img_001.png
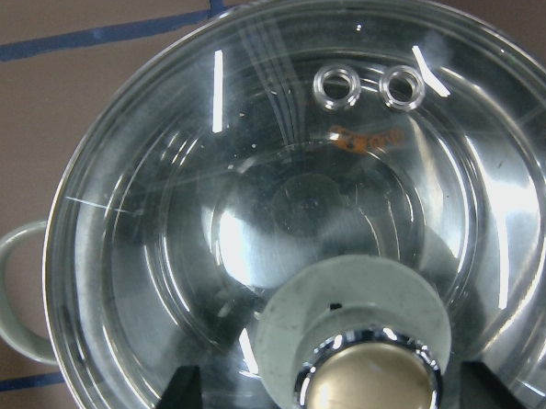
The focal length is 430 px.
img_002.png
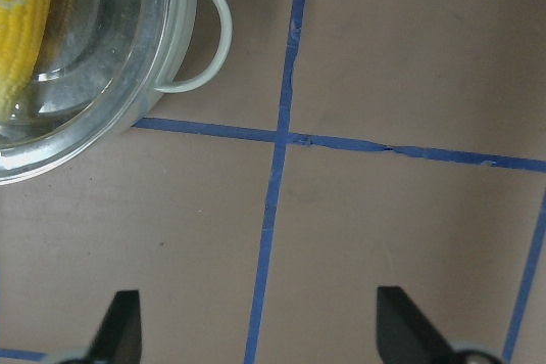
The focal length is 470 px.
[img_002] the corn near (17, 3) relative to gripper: 14.2 centimeters left, then 12.5 centimeters up, then 15.5 centimeters forward
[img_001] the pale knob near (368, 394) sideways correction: 0.9 centimeters right
